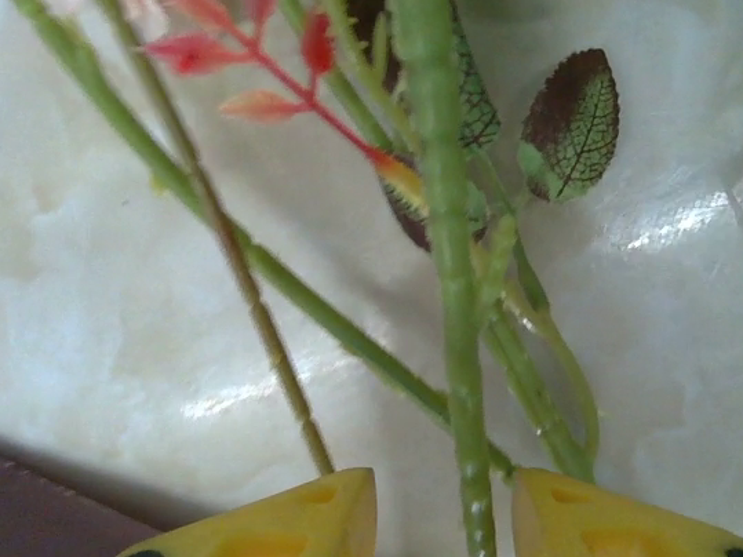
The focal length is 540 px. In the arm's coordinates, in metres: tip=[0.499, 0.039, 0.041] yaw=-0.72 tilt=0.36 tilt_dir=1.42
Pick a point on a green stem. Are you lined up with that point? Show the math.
Green stem: at (75, 55)
Where the gripper would land: (469, 429)
Error right in the picture ≈ -0.088 m
Error up in the picture ≈ 0.082 m
Picture right, in the arm's axes = (cos(yaw), sin(yaw)) = (cos(-0.72), sin(-0.72)) = (0.752, -0.659)
Picture up, in the arm's axes = (-sin(yaw), cos(yaw)) = (0.659, 0.752)
Move = error right * picture right + error up * picture up = -0.088 * (0.752, -0.659) + 0.082 * (0.659, 0.752) = (-0.012, 0.120) m
Target = tip + move = (0.499, 0.039) + (-0.012, 0.120) = (0.487, 0.159) m
Distance to move = sqrt((-0.012)^2 + 0.120^2) = 0.121 m
Lined up (within 0.02 m)? 0.121 >= 0.02, so no
